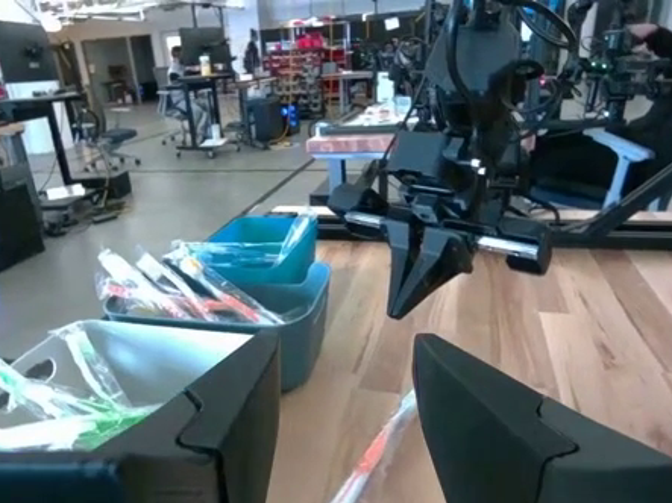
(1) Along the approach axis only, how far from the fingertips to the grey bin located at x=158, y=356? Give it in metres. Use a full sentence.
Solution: The gripper's remaining advance to be level with the grey bin located at x=158, y=356 is 0.275 metres.
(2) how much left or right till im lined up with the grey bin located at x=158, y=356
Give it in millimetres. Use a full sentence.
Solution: The lateral move that lines the hand up with the grey bin located at x=158, y=356 is 137 millimetres to the left.
